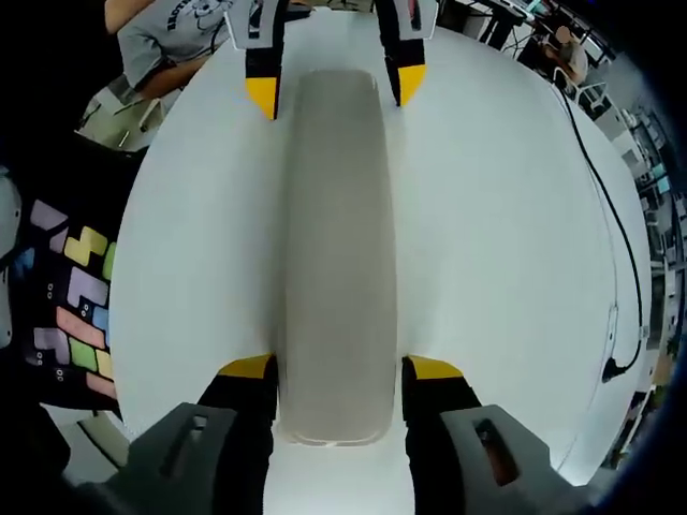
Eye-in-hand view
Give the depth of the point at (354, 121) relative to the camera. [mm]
I'd say 115 mm.

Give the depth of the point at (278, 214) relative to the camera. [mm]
I'd say 134 mm.

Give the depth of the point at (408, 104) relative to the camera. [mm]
I'd say 153 mm.

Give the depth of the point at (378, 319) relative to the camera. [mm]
I'd say 93 mm.

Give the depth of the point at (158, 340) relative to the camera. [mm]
I'd say 117 mm.

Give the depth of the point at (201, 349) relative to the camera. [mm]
I'd say 118 mm.

